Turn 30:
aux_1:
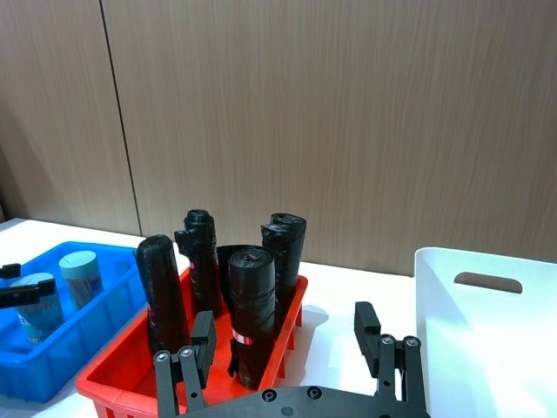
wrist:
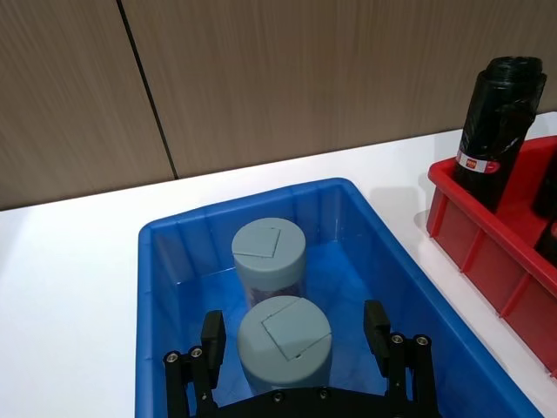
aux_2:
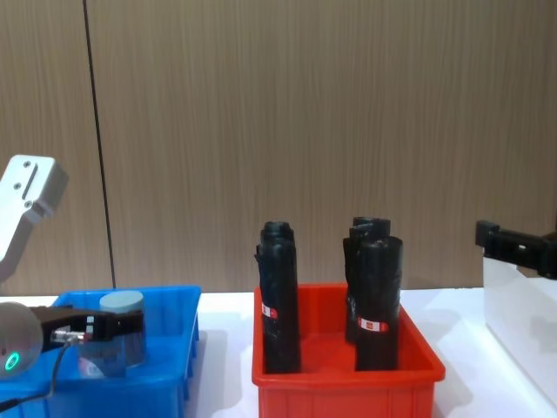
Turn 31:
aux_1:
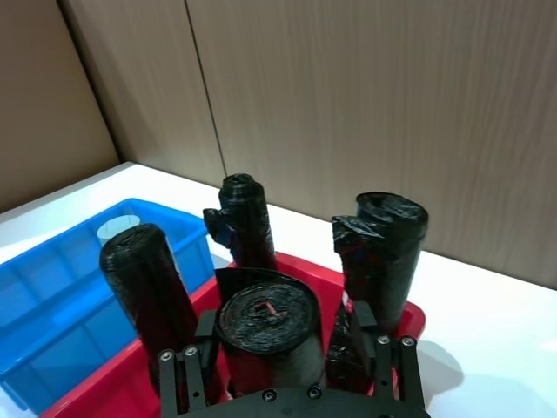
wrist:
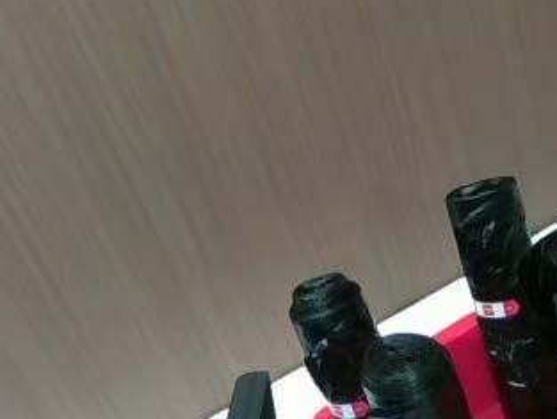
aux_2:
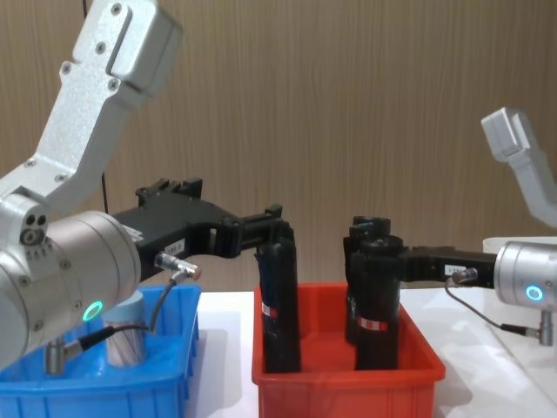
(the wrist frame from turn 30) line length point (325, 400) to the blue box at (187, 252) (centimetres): 19.6
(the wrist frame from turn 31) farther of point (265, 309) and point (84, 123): point (265, 309)
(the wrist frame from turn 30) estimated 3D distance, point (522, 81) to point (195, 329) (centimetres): 29.4
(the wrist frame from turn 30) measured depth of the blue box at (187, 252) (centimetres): 29.1
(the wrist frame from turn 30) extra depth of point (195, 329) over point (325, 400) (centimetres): 15.1
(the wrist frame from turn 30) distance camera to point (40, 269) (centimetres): 34.1
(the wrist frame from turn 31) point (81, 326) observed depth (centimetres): 55.6
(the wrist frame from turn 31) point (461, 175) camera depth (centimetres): 63.0
